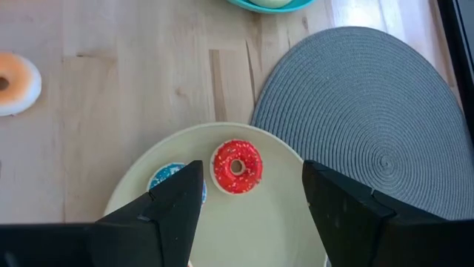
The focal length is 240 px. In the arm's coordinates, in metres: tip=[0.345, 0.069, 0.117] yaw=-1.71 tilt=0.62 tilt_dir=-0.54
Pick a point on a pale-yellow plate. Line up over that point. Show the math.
Pale-yellow plate: at (244, 230)
Spot straight below the gripper: (212, 177)
Error right in the picture ≈ 0.036 m
Error up in the picture ≈ -0.049 m
Picture right, in the arm's axes = (cos(yaw), sin(yaw)) = (cos(-1.71), sin(-1.71)) = (-0.139, -0.990)
Picture up, in the arm's axes = (-sin(yaw), cos(yaw)) = (0.990, -0.139)
Move = error right * picture right + error up * picture up = 0.036 * (-0.139, -0.990) + (-0.049) * (0.990, -0.139) = (-0.054, -0.029) m
Goal = tip + move = (0.345, 0.069) + (-0.054, -0.029) = (0.291, 0.040) m
Length of the move = sqrt((-0.054)^2 + (-0.029)^2) = 0.061 m
Lined up to begin with (within 0.02 m)? 0.061 >= 0.02, so no
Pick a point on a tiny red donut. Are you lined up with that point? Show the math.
Tiny red donut: at (237, 166)
Spot straight below the gripper: (212, 177)
Error right in the picture ≈ 0.025 m
Error up in the picture ≈ 0.011 m
Picture right, in the arm's axes = (cos(yaw), sin(yaw)) = (cos(-1.71), sin(-1.71)) = (-0.139, -0.990)
Picture up, in the arm's axes = (-sin(yaw), cos(yaw)) = (0.990, -0.139)
Move = error right * picture right + error up * picture up = 0.025 * (-0.139, -0.990) + 0.011 * (0.990, -0.139) = (0.007, -0.026) m
Goal = tip + move = (0.345, 0.069) + (0.007, -0.026) = (0.352, 0.043) m
Length of the move = sqrt(0.007^2 + (-0.026)^2) = 0.027 m
Lined up (within 0.02 m)? 0.027 >= 0.02, so no
